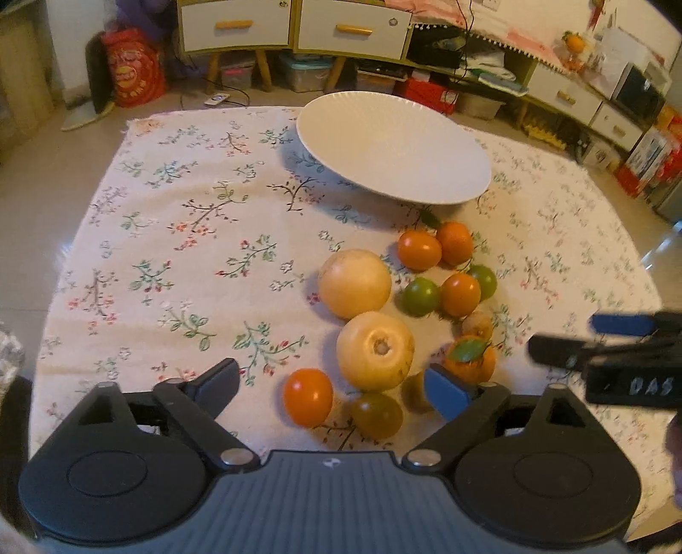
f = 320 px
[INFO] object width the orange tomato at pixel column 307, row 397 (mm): 31
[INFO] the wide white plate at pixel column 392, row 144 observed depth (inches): 13.4
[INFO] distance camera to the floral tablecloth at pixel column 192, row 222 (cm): 25.2
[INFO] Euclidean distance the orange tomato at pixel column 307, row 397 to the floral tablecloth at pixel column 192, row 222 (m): 0.179
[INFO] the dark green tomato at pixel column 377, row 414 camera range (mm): 176
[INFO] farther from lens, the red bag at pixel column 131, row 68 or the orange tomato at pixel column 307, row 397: red bag
